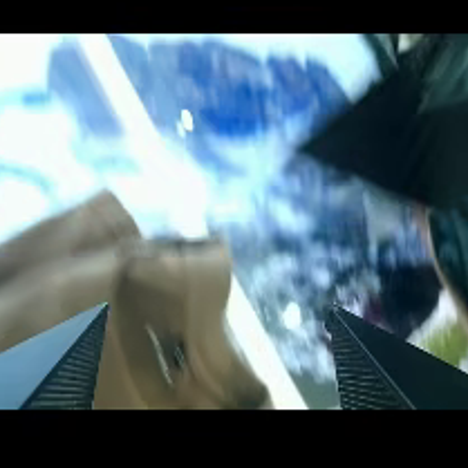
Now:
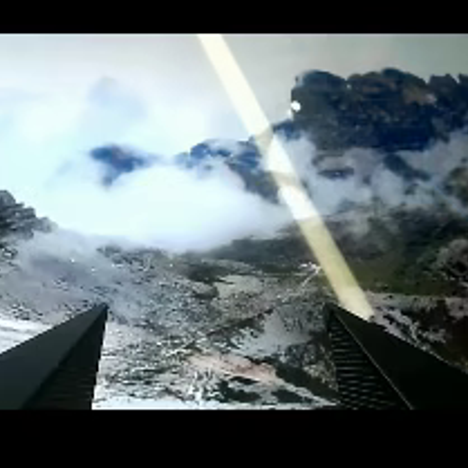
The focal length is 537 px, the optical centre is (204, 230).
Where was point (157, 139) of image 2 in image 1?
out of view
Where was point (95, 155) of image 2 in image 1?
out of view
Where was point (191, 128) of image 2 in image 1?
out of view
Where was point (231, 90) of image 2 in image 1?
out of view
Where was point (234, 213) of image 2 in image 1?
out of view
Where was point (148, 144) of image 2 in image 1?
out of view
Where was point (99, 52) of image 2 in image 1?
out of view
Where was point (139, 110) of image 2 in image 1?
out of view
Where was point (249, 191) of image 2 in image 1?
out of view
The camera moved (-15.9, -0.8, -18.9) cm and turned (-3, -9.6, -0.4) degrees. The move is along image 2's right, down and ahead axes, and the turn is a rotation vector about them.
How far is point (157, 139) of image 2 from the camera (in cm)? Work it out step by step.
In image 1: out of view, so can't triangulate
Depth ≈ 55.5 cm
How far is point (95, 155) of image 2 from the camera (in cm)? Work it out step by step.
In image 1: out of view, so can't triangulate
Depth ≈ 51.7 cm
